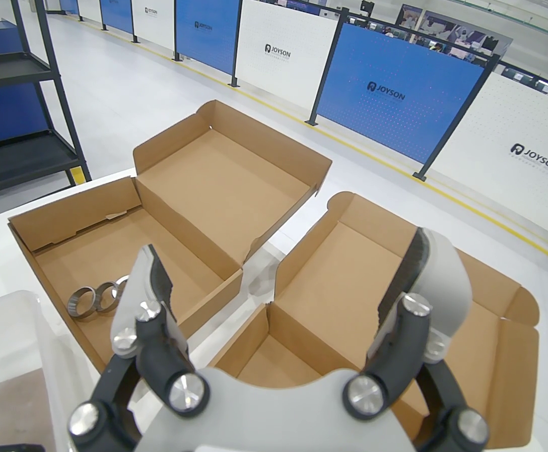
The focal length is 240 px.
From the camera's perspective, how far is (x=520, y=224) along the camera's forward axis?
6.782 ft

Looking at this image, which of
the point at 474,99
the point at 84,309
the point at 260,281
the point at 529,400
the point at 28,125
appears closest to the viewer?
the point at 529,400

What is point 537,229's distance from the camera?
2.02m

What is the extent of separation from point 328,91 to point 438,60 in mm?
1154

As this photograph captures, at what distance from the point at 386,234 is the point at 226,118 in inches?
16.45

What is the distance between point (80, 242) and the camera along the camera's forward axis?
0.43 metres

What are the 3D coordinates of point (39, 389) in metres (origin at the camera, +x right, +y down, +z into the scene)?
(-0.290, 0.202, 0.266)

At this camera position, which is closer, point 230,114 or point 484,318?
point 484,318

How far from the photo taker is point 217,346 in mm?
353

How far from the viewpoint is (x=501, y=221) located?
6.821ft

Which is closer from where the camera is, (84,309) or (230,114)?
(84,309)

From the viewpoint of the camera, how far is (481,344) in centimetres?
32.9

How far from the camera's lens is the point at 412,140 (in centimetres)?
235.6

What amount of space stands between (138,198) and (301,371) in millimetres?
459

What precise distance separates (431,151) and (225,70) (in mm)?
3100

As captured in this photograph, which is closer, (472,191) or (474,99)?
(474,99)

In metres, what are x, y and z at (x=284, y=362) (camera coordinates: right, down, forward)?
(0.019, 0.205, 0.361)

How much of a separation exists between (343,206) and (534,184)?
8.134ft

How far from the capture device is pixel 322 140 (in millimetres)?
2892

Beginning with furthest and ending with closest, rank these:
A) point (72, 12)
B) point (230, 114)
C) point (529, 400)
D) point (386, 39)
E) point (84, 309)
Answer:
point (72, 12), point (386, 39), point (230, 114), point (84, 309), point (529, 400)

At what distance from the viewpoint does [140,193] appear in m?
0.50

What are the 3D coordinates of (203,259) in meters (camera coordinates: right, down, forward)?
(-0.129, 0.061, 0.455)

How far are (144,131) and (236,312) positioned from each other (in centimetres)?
239.4
